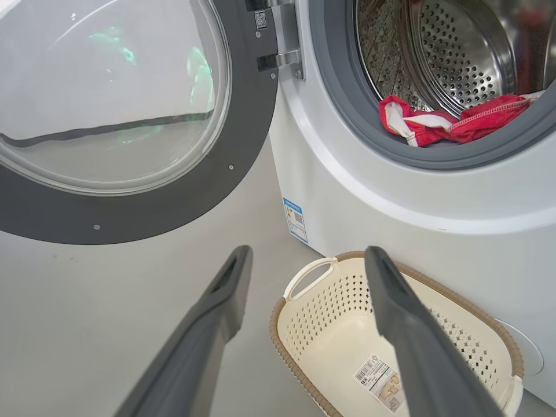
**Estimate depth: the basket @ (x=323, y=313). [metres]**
0.50 m

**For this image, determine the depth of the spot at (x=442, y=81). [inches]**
25 in

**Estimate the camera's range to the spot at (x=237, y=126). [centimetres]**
45 cm

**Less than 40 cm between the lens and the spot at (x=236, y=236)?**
no

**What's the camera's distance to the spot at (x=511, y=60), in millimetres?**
504 mm

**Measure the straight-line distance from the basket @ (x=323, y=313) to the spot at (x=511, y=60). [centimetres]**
58 cm

